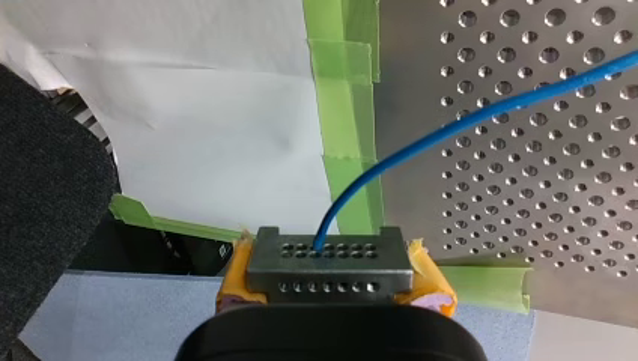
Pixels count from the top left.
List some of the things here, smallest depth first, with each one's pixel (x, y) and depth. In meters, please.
perforated metal plate: [552, 185]; 0.290 m
white paper sheet: [249, 35]; 0.291 m
white paper sheet: [224, 149]; 0.386 m
dark gray office chair: [57, 178]; 0.441 m

